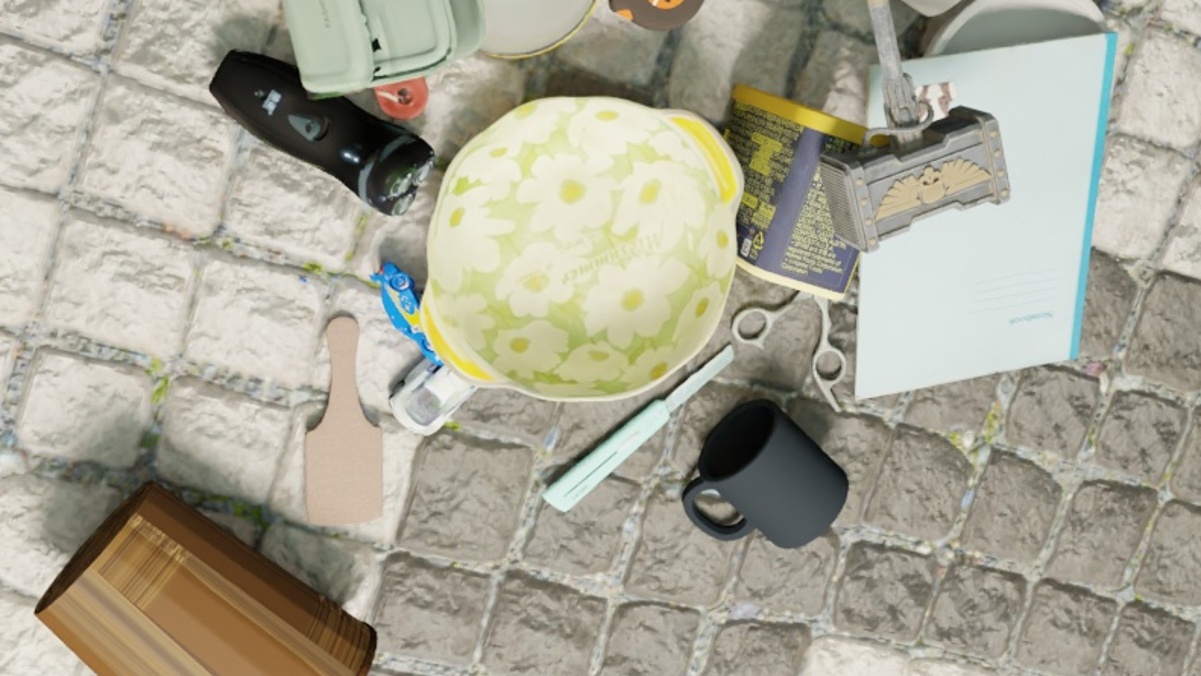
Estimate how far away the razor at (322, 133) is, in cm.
83.2
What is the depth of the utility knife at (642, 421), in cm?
95.6
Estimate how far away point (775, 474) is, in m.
0.926
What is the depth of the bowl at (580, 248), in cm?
87.5
